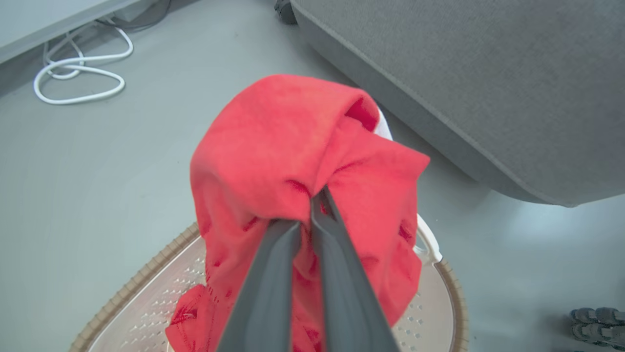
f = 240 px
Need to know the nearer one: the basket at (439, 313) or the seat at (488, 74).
basket
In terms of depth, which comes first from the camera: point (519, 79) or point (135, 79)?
point (519, 79)
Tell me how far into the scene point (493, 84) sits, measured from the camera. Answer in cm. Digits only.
26.0
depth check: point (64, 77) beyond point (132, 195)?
Yep
